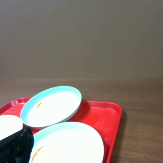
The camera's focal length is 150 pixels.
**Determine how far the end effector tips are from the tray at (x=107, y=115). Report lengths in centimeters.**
Close to 31.2 cm.

